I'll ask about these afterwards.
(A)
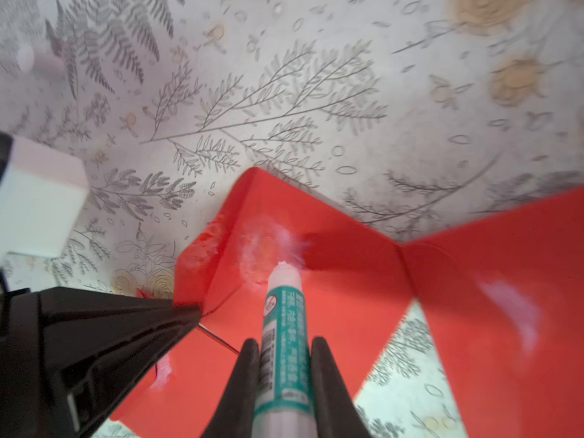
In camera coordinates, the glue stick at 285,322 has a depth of 0.085 metres.
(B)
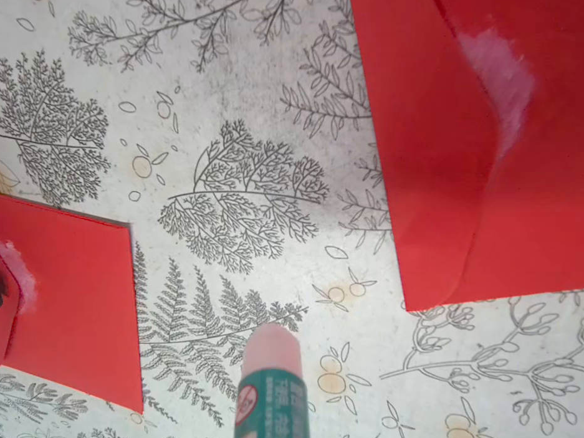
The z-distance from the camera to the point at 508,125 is 0.130 metres.
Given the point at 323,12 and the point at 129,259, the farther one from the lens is the point at 129,259.
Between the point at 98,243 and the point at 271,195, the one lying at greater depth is the point at 98,243.
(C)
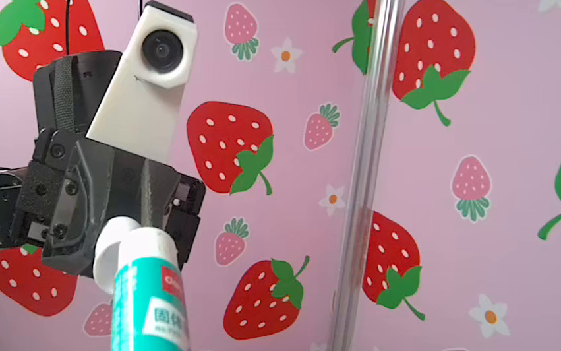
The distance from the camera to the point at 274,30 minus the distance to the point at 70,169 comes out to 0.606 metres.
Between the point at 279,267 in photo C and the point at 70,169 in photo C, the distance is 0.742 metres.
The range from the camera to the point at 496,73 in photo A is 0.114 metres.
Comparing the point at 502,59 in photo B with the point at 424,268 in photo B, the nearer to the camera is the point at 502,59 in photo B.
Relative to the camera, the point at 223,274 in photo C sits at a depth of 0.885 metres.
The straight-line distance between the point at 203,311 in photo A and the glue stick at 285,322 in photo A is 0.097 metres.
